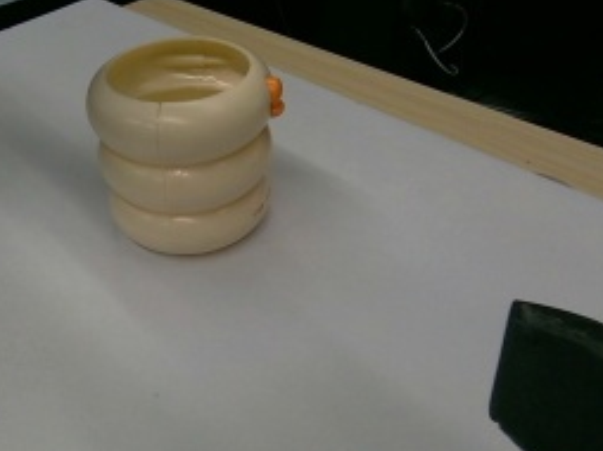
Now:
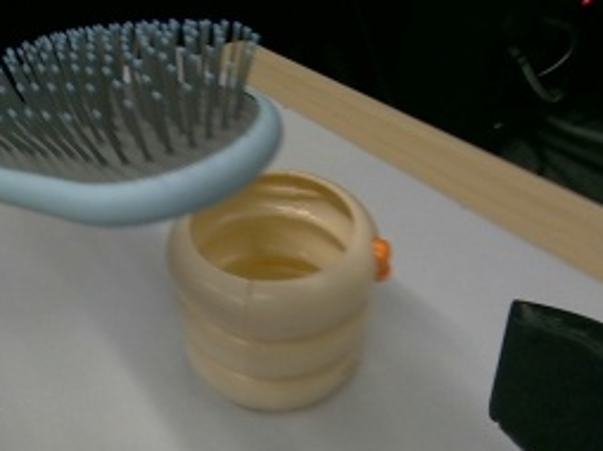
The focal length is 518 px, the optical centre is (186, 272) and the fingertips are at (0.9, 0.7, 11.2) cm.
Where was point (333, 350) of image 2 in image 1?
[239, 181]
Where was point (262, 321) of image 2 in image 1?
[171, 143]
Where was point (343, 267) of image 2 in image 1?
[240, 90]
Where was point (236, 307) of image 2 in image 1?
[149, 132]
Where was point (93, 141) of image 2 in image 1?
out of view
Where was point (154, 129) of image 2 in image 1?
out of view
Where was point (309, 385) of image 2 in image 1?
[221, 223]
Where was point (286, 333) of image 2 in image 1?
[194, 155]
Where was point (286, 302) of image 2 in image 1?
[191, 123]
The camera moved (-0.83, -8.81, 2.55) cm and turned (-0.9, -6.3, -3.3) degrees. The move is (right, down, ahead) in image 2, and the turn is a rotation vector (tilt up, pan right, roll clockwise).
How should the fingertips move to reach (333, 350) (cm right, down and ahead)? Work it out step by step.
In image 1: (239, 181)
Lens distortion: small
Without the rotation = (239, 181) rotated by (0.9, 6.3, 3.3) degrees = (303, 176)
Parallax in y = 176 - 350 = -174 px
Pixels from centre = 176 - 272 = -96 px
Depth = (focal length · move down - pixels from centre · move ahead) / parallax = (518 · (-8.81) - (-96) · 2.55) / (-174) = (-4563.58 - (-244.8)) / (-174) = -4318.78 / (-174) = 24.8 cm
Right of the camera = (x - centre x) · depth / focal length = (333 - 186) · 24.8 / 518 = 7.0 cm
Down from the camera = (y - centre y) · depth / focal length = (350 - 272) · 24.8 / 518 = 3.7 cm
From the fingertips = (right, down, depth) - fingertips = (7.0, 3.7, 24.8) - (0.9, 0.7, 11.2) = (6.1, 3.0, 13.6) cm
Between the fingers? no
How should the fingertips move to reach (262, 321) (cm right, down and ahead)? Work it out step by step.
In image 1: (171, 143)
Lens distortion: small
Without the rotation = (171, 143) rotated by (0.9, 6.3, 3.3) degrees = (236, 135)
Parallax in y = 135 - 321 = -186 px
Pixels from centre = 135 - 272 = -137 px
Depth = (focal length · move down - pixels from centre · move ahead) / parallax = (518 · (-8.81) - (-137) · 2.55) / (-186) = (-4563.58 - (-349.35)) / (-186) = -4214.23 / (-186) = 22.7 cm
Right of the camera = (x - centre x) · depth / focal length = (262 - 186) · 22.7 / 518 = 3.3 cm
Down from the camera = (y - centre y) · depth / focal length = (321 - 272) · 22.7 / 518 = 2.1 cm
From the fingertips = (right, down, depth) - fingertips = (3.3, 2.1, 22.7) - (0.9, 0.7, 11.2) = (2.4, 1.4, 11.5) cm
Between the fingers? no
